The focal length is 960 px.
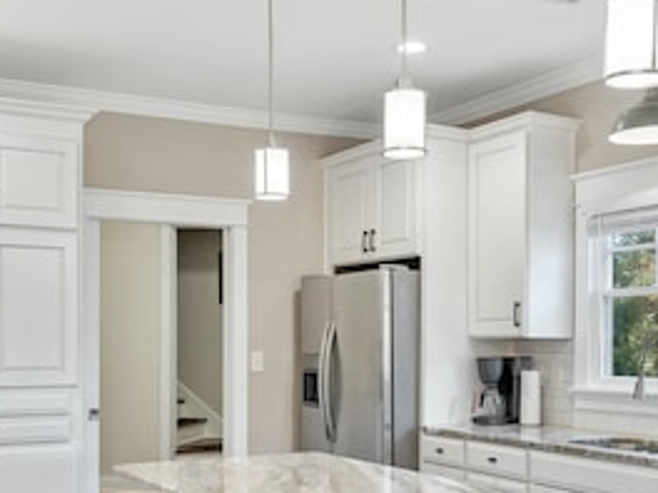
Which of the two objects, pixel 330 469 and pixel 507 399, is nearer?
pixel 330 469

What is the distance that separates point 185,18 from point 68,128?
2.96 ft

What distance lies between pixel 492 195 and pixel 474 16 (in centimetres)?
109

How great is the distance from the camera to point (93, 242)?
203 inches

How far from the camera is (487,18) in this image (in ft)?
13.7

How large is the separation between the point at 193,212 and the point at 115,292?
2541mm

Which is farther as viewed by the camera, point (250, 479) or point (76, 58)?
point (76, 58)

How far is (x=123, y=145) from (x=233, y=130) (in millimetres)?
673

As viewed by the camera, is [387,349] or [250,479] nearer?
[250,479]

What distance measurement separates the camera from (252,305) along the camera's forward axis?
561 cm

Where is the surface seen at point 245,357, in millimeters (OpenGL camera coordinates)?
(-489, -649, -5556)

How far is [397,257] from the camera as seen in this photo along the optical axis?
17.0 ft

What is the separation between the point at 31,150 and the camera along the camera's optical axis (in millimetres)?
4500

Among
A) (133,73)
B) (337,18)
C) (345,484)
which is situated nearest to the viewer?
(345,484)

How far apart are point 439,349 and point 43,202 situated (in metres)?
2.12

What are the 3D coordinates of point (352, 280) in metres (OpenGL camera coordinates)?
(0.12, -0.19, -5.18)

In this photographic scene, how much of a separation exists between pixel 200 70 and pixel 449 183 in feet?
4.58

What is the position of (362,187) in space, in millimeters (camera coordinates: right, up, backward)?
(184, 322, -5472)

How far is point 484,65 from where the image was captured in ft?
16.0

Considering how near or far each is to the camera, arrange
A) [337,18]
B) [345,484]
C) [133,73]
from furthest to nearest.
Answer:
[133,73] > [337,18] > [345,484]

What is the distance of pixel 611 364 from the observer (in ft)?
15.4

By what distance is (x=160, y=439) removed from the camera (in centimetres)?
763

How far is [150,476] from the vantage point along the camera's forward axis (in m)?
3.05
